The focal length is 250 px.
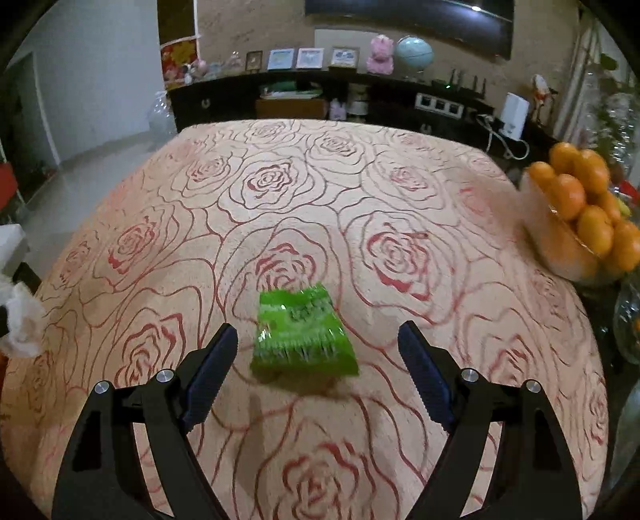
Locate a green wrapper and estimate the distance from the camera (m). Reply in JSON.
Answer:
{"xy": [302, 336], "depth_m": 0.124}

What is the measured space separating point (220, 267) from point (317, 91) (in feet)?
3.960

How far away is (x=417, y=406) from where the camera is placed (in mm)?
118

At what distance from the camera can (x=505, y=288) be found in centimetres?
17.3

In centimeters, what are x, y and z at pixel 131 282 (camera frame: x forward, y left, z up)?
(16.8, 16.1, -1.6)

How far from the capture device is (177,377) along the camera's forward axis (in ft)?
0.226

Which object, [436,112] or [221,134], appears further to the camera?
[436,112]

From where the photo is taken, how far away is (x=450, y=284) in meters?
0.176

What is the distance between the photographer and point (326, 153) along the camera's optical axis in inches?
12.51

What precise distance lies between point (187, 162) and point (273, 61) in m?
1.020

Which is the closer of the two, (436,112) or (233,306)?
(233,306)

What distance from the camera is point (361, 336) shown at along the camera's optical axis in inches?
5.86

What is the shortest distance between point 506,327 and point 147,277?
297 mm

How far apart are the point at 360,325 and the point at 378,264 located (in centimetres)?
5.5

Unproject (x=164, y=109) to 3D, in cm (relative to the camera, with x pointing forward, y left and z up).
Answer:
(123.0, 108.0, 107.8)

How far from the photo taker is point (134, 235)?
8.16 inches

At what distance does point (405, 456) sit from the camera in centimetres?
9.8

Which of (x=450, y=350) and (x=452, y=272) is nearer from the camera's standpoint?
(x=450, y=350)
